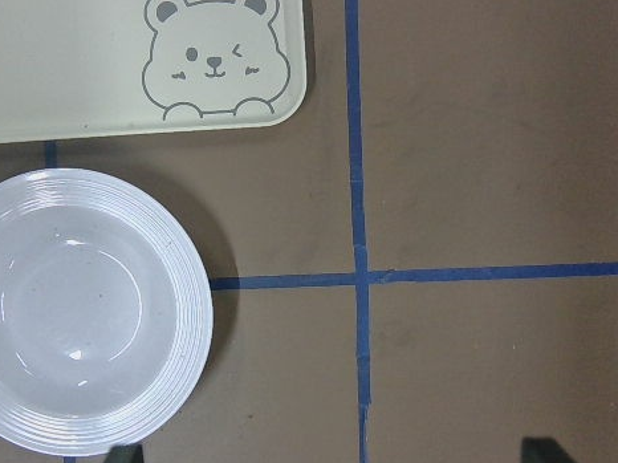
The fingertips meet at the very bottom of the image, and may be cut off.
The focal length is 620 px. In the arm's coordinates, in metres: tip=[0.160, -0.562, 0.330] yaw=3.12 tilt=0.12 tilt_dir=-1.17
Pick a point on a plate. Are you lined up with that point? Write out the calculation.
Plate: pixel (69, 299)
Spot straight below the gripper: (320, 302)
Offset right in the image ≈ -0.202 m
Offset up in the image ≈ 0.006 m
Image right, in the arm's axes = (cos(yaw), sin(yaw)) = (cos(3.12), sin(3.12)) = (-1.000, 0.022)
Image up, in the arm's axes = (-sin(yaw), cos(yaw)) = (-0.022, -1.000)
Move = offset right * image right + offset up * image up = -0.202 * (-1.000, 0.022) + 0.006 * (-0.022, -1.000) = (0.202, -0.010) m
Goal = tip + move = (0.160, -0.562) + (0.202, -0.010) = (0.362, -0.572) m
Distance to move = sqrt(0.202^2 + (-0.010)^2) = 0.202 m
Lined up (within 0.02 m)? 0.202 >= 0.02, so no
